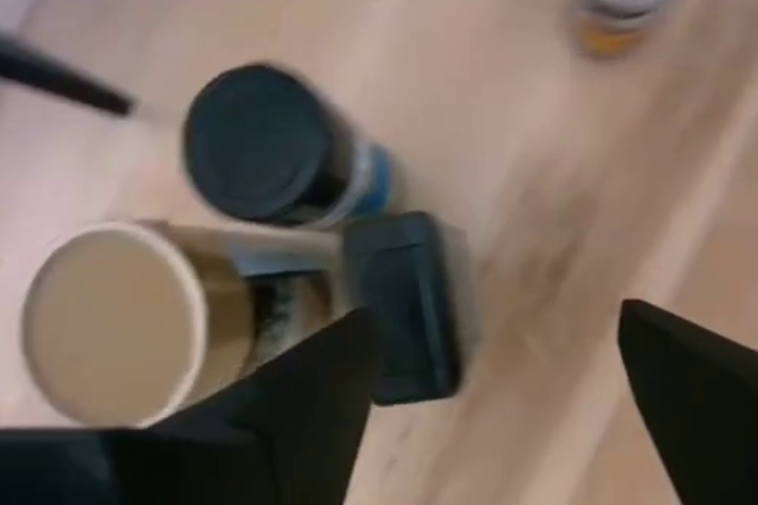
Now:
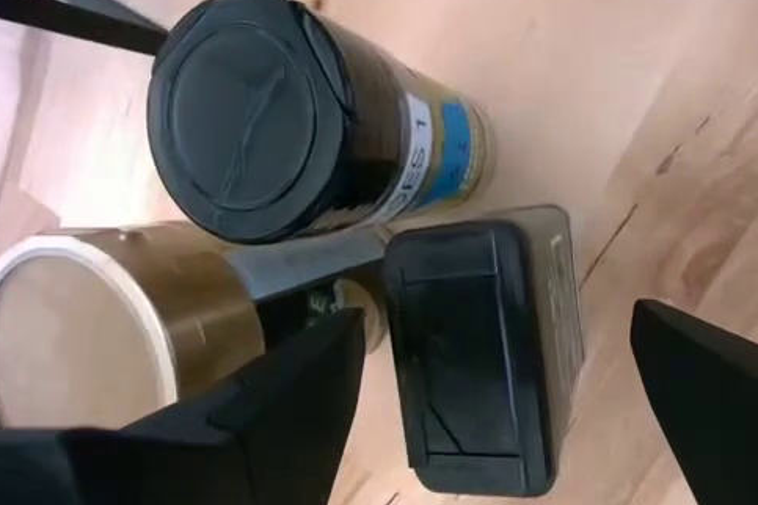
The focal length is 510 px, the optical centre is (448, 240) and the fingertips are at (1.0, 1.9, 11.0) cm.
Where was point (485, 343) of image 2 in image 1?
[409, 294]
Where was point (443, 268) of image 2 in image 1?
[383, 243]
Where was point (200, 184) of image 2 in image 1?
[218, 182]
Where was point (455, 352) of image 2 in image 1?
[390, 301]
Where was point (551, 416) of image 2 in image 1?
[457, 342]
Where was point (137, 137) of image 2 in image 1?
[90, 178]
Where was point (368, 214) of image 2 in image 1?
[322, 216]
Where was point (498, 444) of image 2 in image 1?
[421, 362]
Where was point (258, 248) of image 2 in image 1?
[249, 234]
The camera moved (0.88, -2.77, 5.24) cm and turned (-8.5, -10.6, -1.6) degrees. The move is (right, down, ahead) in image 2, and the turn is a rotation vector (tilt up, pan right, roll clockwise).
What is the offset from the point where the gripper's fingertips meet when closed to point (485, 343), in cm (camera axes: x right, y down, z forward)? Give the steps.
Same point in image 1: (409, 294)
Lens distortion: small
Corrected for the turn = (409, 294) rotated by (8.5, 10.6, 1.6) degrees = (503, 218)
Parallax in y = 218 - 343 = -125 px
Pixels from centre = 218 - 240 = -22 px
Depth = (focal length · move down - pixels from centre · move ahead) / parallax = (510 · (-2.77) - (-22) · 5.24) / (-125) = (-1412.7 - (-115.28)) / (-125) = -1297.42 / (-125) = 10.4 cm
Right of the camera = (x - centre x) · depth / focal length = (485 - 448) · 10.4 / 510 = 0.8 cm
Down from the camera = (y - centre y) · depth / focal length = (343 - 240) · 10.4 / 510 = 2.1 cm
From the fingertips = (right, down, depth) - fingertips = (0.8, 2.1, 10.4) - (1.0, 1.9, 11.0) = (-0.2, 0.2, -0.6) cm
Between the fingers? yes
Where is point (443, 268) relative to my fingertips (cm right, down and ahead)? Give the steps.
Same point in image 1: (383, 243)
Lens distortion: small
Corrected for the turn = (383, 243) rotated by (8.5, 10.6, 1.6) degrees = (479, 166)
Parallax in y = 166 - 268 = -102 px
Pixels from centre = 166 - 240 = -74 px
Depth = (focal length · move down - pixels from centre · move ahead) / parallax = (510 · (-2.77) - (-74) · 5.24) / (-102) = (-1412.7 - (-387.76)) / (-102) = -1024.94 / (-102) = 10.0 cm
Right of the camera = (x - centre x) · depth / focal length = (443 - 448) · 10.0 / 510 = -0.1 cm
Down from the camera = (y - centre y) · depth / focal length = (268 - 240) · 10.0 / 510 = 0.5 cm
From the fingertips = (right, down, depth) - fingertips = (-0.1, 0.5, 10.0) - (1.0, 1.9, 11.0) = (-1.1, -1.4, -1.0) cm
Between the fingers? maybe
